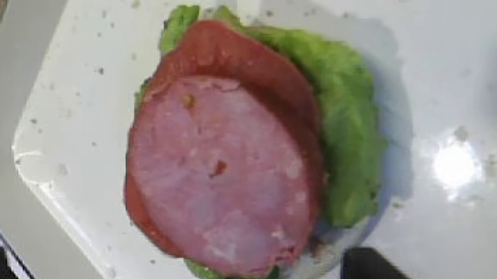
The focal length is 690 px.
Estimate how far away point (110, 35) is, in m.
0.292
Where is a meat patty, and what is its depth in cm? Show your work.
Location: (223, 179)
Endpoints: (129, 138), (317, 211)
Size in pixels = sqrt((317 - 129)**2 + (211 - 138)**2) = 202 px
Real size ~ 6.4 cm
Depth = focal length * real size / size in pixels = 690 * 6.4 / 202 = 21.9 cm
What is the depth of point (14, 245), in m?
0.313
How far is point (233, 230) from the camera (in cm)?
21.0
